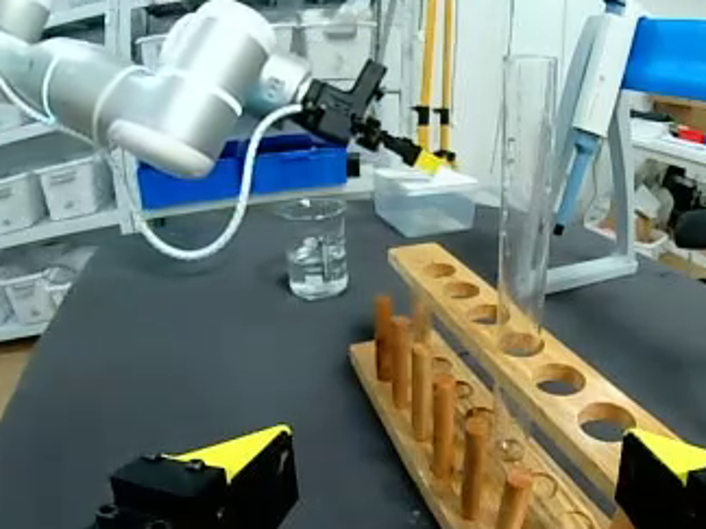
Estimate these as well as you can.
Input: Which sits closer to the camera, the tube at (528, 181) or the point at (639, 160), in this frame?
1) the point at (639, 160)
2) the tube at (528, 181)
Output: 2
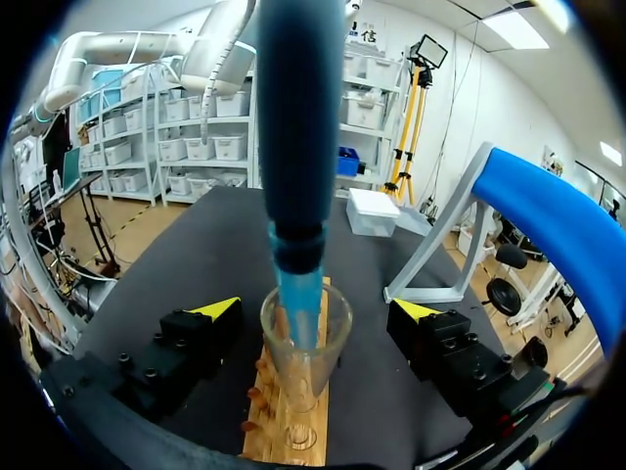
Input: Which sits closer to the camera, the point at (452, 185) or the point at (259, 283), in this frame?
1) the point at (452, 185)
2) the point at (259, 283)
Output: 2
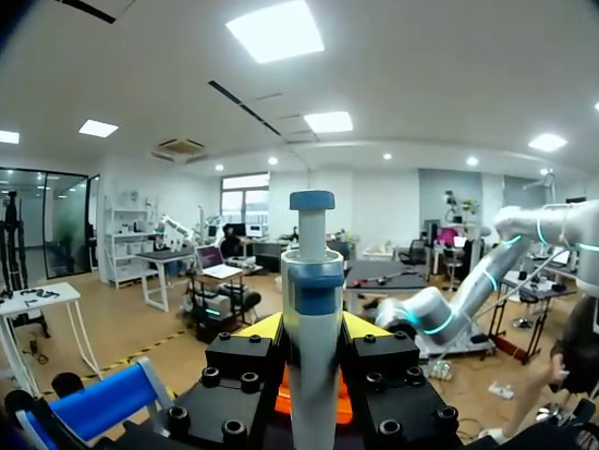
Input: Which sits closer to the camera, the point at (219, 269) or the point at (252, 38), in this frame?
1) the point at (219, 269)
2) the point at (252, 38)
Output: 2
